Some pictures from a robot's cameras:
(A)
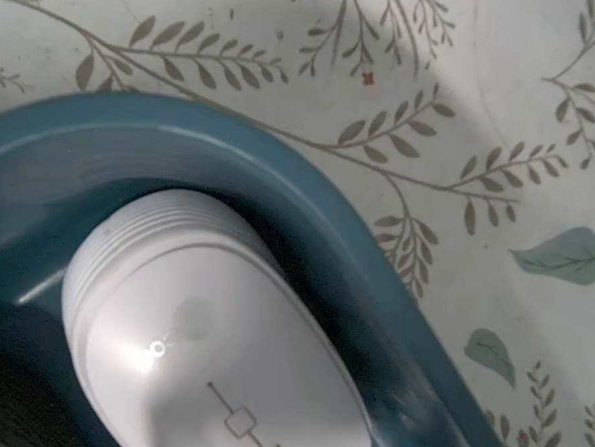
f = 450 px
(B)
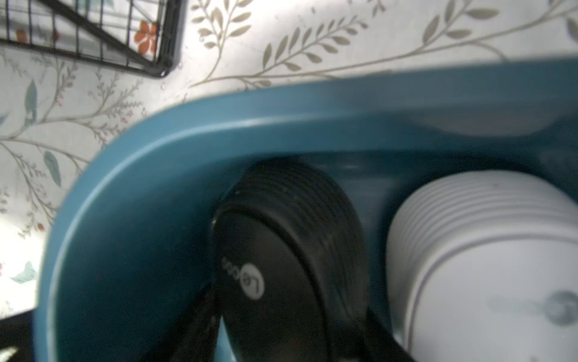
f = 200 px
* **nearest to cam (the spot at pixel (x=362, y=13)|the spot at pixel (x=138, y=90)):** The spot at pixel (x=362, y=13).
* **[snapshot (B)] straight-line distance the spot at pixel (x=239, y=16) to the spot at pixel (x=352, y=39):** 5.4 cm.
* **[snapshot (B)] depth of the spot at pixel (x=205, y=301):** 6.6 cm.
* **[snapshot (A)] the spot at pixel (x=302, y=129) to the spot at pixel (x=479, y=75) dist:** 5.9 cm.
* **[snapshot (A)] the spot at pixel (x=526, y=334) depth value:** 15.1 cm.
